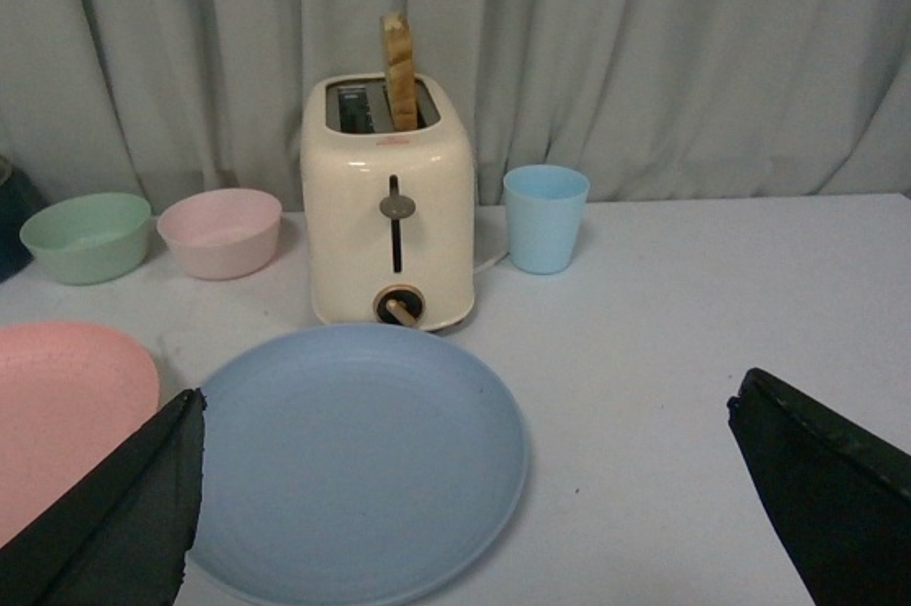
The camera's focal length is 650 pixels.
Question: In order to align with the blue plate near (359, 460), should the arm translate left or right? Answer in JSON.
Answer: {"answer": "left"}

Question: Depth to the blue plate near (359, 460), please. Use metres. Answer in JSON.
Answer: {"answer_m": 0.421}

